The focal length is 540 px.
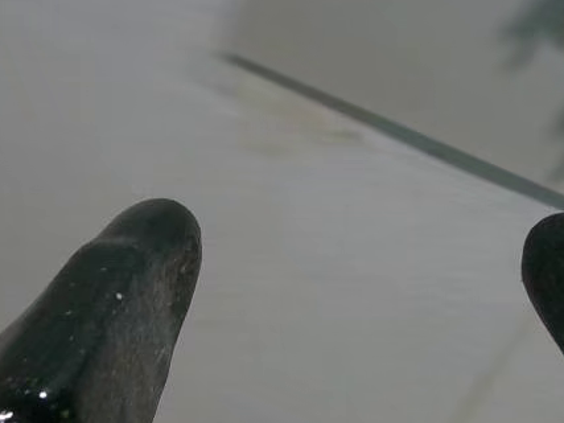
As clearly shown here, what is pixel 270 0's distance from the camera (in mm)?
325

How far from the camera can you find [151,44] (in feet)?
1.154

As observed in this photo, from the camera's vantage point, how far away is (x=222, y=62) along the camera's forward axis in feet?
1.145

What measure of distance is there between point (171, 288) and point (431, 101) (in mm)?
283

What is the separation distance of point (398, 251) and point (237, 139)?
0.142 metres

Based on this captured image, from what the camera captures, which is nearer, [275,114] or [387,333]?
[275,114]

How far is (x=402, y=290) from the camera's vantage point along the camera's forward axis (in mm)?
408

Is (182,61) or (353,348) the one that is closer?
(182,61)

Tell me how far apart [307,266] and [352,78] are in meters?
0.149

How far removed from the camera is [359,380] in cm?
45.7

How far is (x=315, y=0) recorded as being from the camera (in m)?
0.320

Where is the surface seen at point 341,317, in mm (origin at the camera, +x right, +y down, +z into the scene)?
(47, 85, 429)

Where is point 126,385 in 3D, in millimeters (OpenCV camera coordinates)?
(-20, 22, 72)

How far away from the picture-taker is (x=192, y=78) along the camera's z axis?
0.357m

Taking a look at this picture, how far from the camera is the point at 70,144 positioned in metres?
0.397

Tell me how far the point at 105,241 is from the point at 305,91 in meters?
0.280

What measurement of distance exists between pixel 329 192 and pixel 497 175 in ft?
0.378

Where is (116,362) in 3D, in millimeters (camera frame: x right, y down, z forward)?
(-20, 18, 68)

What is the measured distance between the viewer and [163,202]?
0.330 feet

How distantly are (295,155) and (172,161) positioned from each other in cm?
8.9
